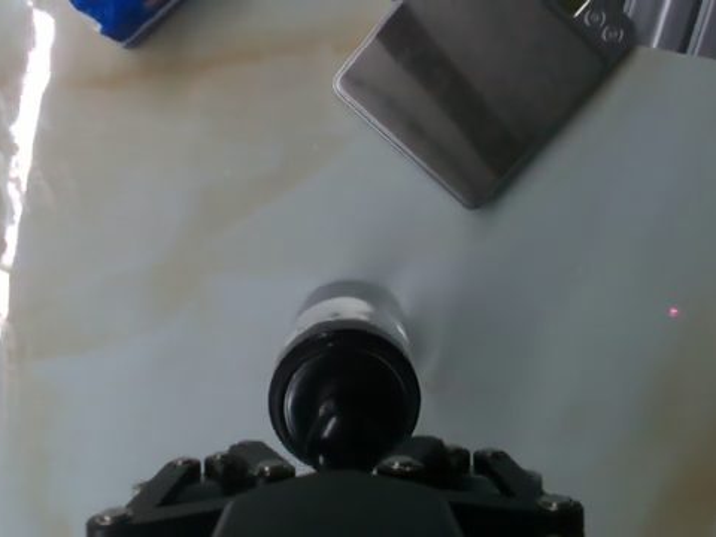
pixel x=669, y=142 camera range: 15 in
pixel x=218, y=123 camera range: 15 in
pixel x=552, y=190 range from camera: 15 in
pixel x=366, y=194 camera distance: 15 in
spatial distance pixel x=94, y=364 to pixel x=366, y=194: 8 in
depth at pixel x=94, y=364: 16 in
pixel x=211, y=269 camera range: 15 in
